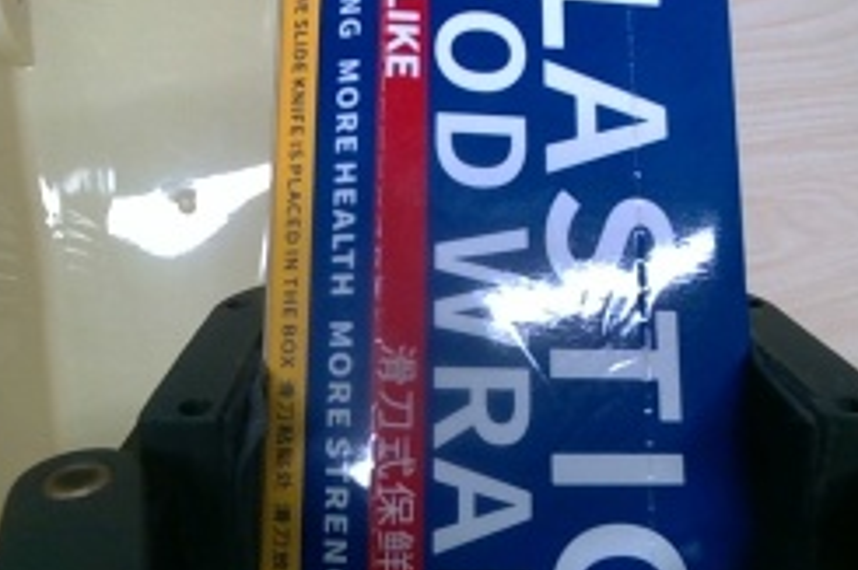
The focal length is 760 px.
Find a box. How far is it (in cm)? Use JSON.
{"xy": [506, 547], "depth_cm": 8.0}
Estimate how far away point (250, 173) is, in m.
0.36
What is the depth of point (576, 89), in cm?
9.1
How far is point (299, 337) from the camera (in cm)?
8.4
